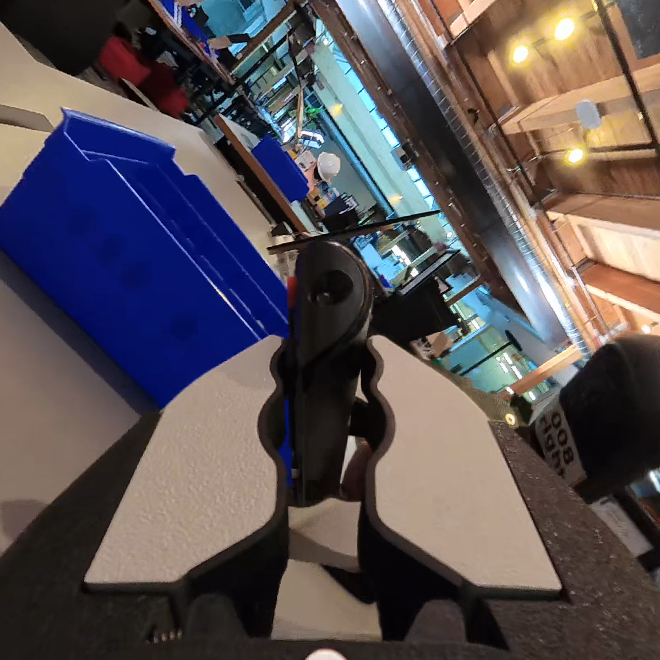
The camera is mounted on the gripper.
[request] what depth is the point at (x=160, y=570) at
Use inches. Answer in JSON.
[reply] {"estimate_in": 2.4}
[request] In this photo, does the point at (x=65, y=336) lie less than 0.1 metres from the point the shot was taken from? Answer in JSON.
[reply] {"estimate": false}
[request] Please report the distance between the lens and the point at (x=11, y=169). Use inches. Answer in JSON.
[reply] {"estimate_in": 15.3}
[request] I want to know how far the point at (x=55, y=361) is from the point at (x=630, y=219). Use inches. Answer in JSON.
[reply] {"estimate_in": 210.3}
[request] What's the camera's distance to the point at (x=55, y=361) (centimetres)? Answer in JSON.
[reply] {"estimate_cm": 28.2}
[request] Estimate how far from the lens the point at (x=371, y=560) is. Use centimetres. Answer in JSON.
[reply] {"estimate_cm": 7.0}
